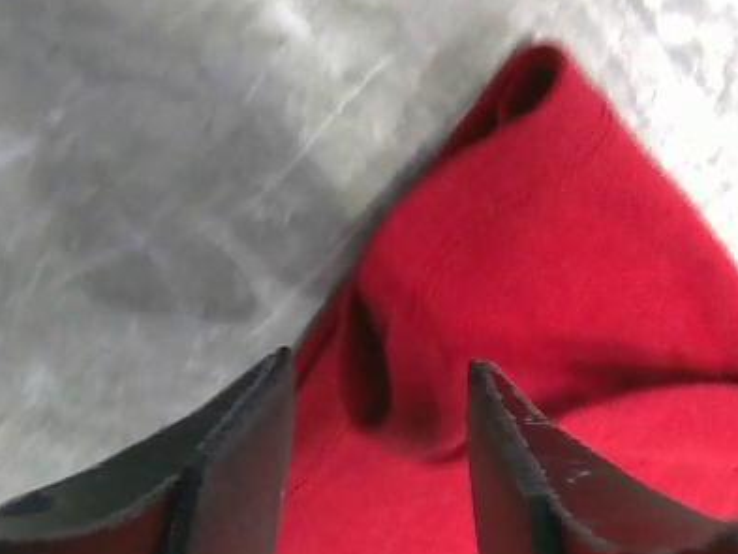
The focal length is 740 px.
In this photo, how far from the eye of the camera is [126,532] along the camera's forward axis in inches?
2.54

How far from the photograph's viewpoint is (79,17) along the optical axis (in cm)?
11.1

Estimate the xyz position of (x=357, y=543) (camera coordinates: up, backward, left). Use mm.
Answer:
(-78, -215, 3)

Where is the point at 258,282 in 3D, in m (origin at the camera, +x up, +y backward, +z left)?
(-0.001, -0.153, 0.023)

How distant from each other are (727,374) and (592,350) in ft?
0.239

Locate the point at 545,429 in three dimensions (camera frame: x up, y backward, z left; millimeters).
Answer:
(-22, -103, -25)

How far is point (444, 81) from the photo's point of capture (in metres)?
0.145

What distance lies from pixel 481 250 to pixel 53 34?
0.317 ft

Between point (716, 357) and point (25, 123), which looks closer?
point (25, 123)

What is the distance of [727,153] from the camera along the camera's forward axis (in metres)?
0.198

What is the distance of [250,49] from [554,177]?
74 millimetres

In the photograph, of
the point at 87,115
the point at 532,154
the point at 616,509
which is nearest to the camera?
the point at 616,509

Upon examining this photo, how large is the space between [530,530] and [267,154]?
0.089m

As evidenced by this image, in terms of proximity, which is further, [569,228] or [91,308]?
[569,228]

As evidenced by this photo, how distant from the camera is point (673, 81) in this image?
17.3 centimetres

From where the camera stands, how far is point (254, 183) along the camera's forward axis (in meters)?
0.139

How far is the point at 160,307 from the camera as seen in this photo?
0.476 feet

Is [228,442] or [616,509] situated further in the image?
[228,442]

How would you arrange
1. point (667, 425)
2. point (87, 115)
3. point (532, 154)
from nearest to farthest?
point (87, 115) < point (532, 154) < point (667, 425)

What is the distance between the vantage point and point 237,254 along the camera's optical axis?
0.480ft

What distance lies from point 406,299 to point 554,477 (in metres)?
0.082

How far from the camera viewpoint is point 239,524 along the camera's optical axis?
3.91 inches
